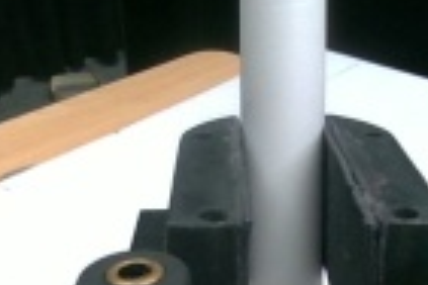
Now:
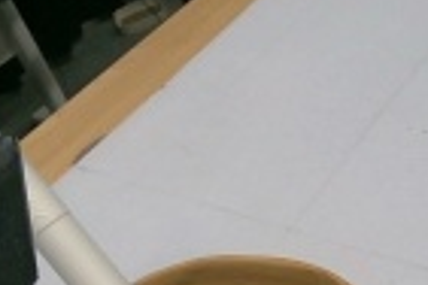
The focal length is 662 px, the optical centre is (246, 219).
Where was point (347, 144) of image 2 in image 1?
hidden
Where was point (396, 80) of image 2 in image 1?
hidden
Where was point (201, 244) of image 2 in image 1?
out of view
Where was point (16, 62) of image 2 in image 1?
out of view
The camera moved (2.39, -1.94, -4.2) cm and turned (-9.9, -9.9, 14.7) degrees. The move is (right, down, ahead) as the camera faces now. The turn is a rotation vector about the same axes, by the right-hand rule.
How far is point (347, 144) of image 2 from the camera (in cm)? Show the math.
In image 1: hidden, so can't triangulate
Depth by eye ≈ 32.6 cm
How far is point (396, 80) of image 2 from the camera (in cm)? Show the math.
In image 1: hidden, so can't triangulate
Depth by eye ≈ 35.5 cm
